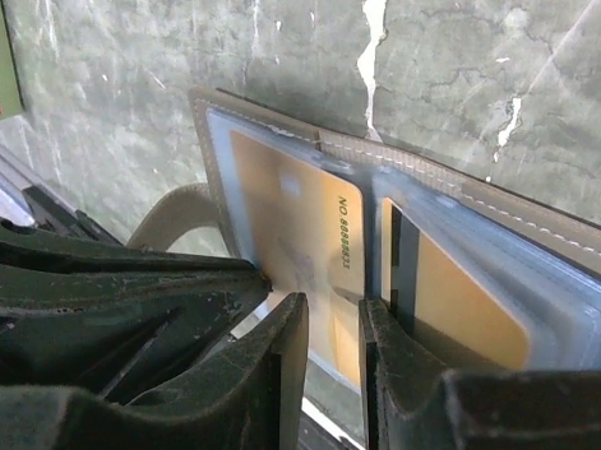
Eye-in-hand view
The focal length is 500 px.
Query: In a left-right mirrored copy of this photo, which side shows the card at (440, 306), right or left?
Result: left
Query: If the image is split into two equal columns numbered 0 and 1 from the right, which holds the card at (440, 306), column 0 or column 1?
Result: column 0
